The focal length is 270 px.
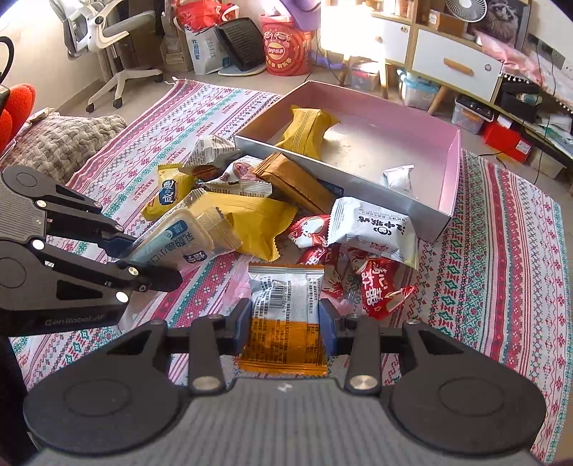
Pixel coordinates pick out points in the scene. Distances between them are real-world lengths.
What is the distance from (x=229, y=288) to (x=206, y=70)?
1543 mm

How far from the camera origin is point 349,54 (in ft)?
3.061

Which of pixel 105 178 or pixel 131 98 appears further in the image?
pixel 131 98

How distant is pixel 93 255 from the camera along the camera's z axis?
0.260 metres

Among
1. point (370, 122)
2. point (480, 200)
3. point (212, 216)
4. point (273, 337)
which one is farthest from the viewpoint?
point (370, 122)

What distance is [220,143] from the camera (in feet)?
0.978

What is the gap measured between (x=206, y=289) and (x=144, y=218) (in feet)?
0.395

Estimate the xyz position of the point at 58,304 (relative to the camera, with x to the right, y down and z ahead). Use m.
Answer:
(-0.091, 0.025, 0.077)

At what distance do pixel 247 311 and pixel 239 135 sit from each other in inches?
9.54

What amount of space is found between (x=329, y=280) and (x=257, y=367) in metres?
0.116

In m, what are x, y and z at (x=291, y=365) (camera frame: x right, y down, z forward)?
(0.004, 0.062, 0.127)

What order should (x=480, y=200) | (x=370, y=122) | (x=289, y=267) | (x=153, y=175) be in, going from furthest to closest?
(x=370, y=122)
(x=153, y=175)
(x=480, y=200)
(x=289, y=267)

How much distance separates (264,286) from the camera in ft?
0.489

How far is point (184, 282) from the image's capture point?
9.58 inches

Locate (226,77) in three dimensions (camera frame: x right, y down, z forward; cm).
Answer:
(-31.5, -90.7, 123.4)

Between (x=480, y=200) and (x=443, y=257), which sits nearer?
(x=443, y=257)

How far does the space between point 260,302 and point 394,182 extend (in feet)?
0.690

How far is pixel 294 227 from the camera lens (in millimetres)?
240

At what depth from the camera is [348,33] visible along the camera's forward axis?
839 millimetres

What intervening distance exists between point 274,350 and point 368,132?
34.0 centimetres

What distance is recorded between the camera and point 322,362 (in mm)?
128

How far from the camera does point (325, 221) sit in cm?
22.5
